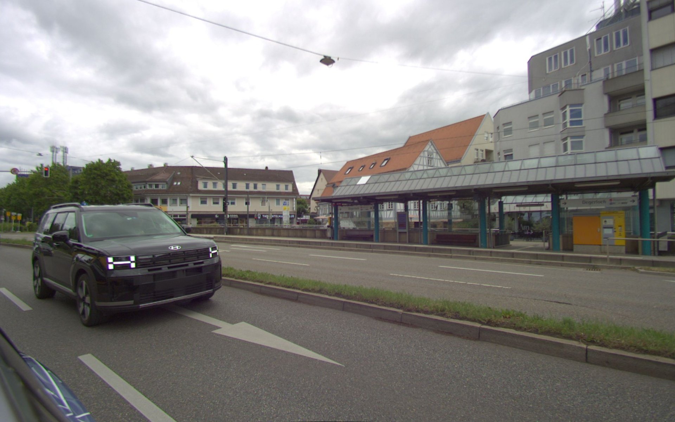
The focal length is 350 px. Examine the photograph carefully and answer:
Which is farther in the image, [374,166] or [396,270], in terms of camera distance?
[374,166]

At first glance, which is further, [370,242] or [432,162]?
[432,162]

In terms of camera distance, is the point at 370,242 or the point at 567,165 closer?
the point at 567,165

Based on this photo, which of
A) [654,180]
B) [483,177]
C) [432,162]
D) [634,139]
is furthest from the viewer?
[432,162]

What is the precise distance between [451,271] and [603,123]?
29906 millimetres

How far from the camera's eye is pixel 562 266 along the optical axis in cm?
1262

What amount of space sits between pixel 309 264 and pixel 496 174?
14431 mm

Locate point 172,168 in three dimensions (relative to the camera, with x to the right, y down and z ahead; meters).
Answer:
(-31.14, -7.78, 68.19)

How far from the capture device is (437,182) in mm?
22730

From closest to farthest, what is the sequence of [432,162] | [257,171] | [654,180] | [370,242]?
[654,180]
[370,242]
[432,162]
[257,171]

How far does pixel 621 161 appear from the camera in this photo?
17.5 meters

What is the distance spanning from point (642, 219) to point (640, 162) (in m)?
2.87

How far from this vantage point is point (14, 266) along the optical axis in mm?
11889

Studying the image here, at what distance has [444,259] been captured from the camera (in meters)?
14.8

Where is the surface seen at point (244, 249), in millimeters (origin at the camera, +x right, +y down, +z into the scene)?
(-4977, 2187, 19797)

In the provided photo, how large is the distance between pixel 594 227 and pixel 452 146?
1515 inches

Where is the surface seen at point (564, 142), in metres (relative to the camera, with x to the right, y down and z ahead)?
(21.75, -6.14, 32.85)

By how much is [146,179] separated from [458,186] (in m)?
61.5

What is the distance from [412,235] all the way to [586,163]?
33.3 ft

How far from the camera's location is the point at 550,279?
30.0ft

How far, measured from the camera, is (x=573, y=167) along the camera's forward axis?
732 inches

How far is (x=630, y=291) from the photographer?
719 centimetres

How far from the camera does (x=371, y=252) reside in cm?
1753
